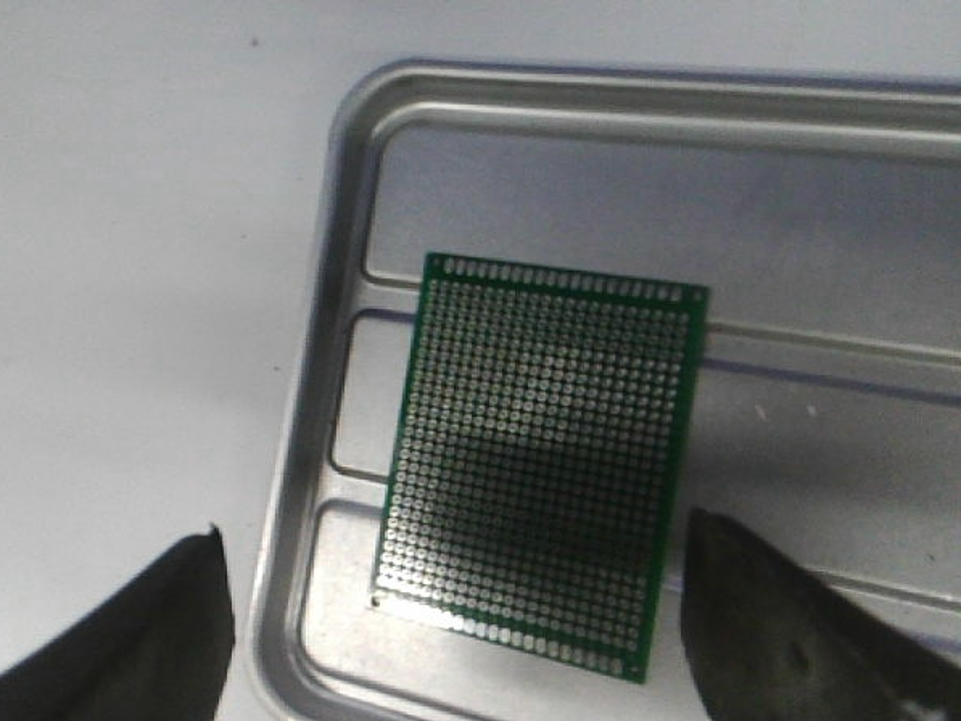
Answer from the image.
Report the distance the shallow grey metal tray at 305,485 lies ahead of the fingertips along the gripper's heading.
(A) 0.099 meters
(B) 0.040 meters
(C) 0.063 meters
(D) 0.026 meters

(C)

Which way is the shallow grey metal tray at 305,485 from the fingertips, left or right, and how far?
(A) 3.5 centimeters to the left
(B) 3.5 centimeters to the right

(A)

